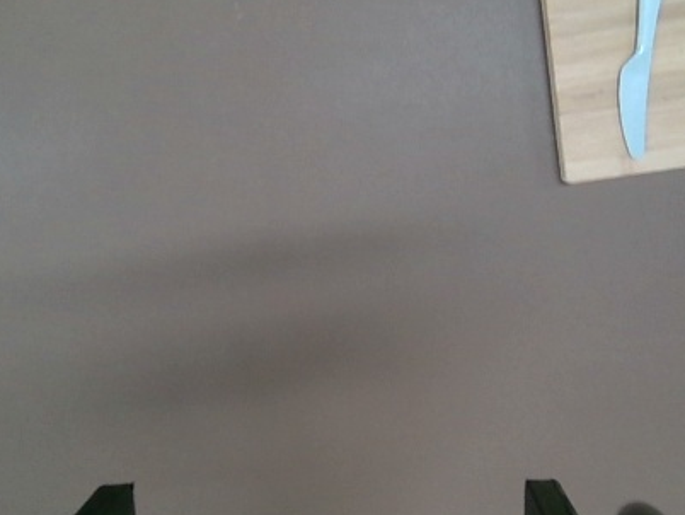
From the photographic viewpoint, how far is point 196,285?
575 millimetres

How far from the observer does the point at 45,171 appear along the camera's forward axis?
568 millimetres

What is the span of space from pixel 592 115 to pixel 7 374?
1.811ft

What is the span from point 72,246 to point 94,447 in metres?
0.19

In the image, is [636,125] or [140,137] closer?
[636,125]

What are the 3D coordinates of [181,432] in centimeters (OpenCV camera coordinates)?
(-14.4, 15.7, 60.2)

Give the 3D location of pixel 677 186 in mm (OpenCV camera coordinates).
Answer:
(273, -58, 521)

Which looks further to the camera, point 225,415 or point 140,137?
point 225,415

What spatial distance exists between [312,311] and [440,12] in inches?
10.46

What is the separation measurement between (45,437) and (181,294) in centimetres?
19.2

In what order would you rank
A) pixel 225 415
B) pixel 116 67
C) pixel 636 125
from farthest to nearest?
pixel 225 415
pixel 116 67
pixel 636 125

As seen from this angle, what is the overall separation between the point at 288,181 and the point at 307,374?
0.17 metres

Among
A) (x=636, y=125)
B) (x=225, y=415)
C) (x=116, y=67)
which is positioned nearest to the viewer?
(x=636, y=125)

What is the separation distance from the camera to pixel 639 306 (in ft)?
1.78

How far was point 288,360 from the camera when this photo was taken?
0.58 meters

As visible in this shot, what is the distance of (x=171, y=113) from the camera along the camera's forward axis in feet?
1.80

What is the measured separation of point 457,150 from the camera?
0.53 meters

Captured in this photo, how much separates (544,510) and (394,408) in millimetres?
456

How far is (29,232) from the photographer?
1.902 feet

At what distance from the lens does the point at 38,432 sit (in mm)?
615

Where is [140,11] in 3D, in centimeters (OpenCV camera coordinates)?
(-16.2, -19.9, 53.6)

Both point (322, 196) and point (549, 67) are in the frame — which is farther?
point (322, 196)

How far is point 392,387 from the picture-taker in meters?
0.57
